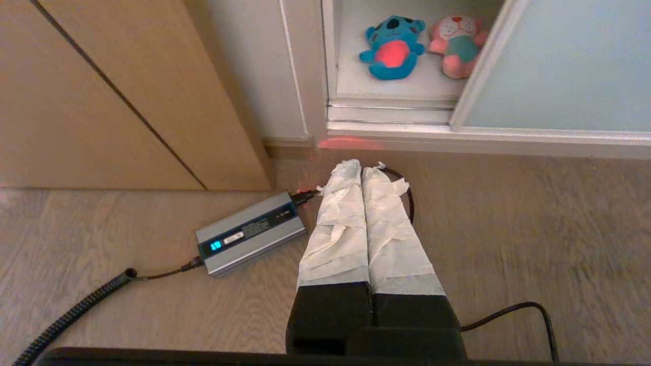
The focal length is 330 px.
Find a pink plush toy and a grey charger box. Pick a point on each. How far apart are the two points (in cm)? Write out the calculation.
Pink plush toy: at (460, 37), depth ≈ 78.6 cm
Grey charger box: at (265, 225), depth ≈ 72.3 cm
Difference in the image plane ≈ 63.0 cm
Depth difference = 78.6 - 72.3 = 6.3 cm
Straight-line distance = sqrt(difference in the image plane^2 + depth difference^2) = sqrt(63.0^2 + 6.3^2) = 63.3 cm
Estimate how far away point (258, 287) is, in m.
0.718
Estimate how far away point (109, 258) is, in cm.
76.7
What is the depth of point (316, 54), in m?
0.577
